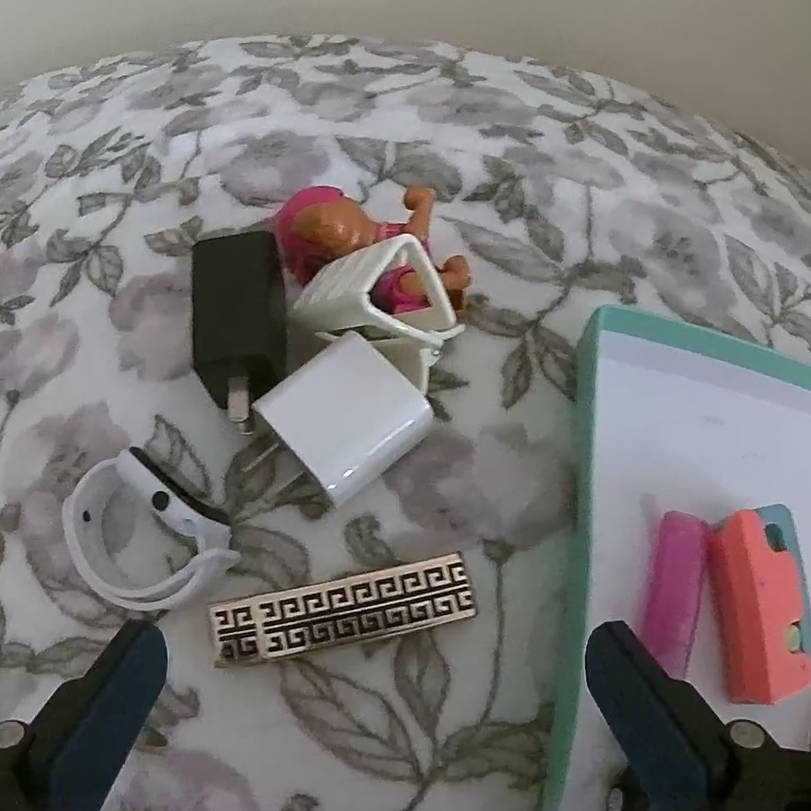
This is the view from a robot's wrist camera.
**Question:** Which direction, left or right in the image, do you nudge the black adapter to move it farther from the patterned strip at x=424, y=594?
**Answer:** Left.

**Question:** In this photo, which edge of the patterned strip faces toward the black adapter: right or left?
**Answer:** Left.

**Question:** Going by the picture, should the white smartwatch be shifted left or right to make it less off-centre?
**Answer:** Right.

